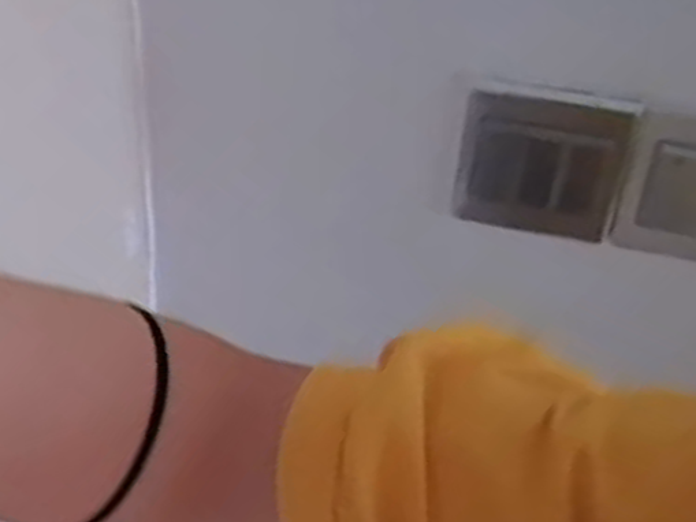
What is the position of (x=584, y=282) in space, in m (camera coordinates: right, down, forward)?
(0.130, 0.012, 0.588)

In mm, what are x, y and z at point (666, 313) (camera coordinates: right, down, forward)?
(173, 29, 583)

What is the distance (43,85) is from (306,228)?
0.17 meters

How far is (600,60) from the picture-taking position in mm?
491

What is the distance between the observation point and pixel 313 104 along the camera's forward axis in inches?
21.53

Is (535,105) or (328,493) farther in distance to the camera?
(535,105)

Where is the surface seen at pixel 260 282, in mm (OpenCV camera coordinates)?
(-54, 13, 646)

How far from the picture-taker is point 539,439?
1.014 feet

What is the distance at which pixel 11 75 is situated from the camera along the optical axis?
0.57 meters

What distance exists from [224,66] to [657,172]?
0.742 ft

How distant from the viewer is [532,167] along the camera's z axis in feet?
1.79

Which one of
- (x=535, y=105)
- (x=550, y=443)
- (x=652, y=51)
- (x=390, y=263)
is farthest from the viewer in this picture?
(x=390, y=263)

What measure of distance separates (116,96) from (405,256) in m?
0.19

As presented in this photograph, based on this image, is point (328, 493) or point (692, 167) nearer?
point (328, 493)

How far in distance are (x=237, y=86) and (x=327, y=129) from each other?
0.174 feet

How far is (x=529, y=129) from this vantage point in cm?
53.4

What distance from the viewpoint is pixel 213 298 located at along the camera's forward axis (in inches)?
26.00

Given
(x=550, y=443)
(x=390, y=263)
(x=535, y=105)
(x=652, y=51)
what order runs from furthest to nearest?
(x=390, y=263) → (x=535, y=105) → (x=652, y=51) → (x=550, y=443)

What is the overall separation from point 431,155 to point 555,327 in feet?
0.44

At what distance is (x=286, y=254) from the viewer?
63.0cm

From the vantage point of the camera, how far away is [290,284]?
64.3 centimetres

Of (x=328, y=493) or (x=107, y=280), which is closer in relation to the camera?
(x=328, y=493)

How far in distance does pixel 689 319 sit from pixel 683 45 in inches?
6.73
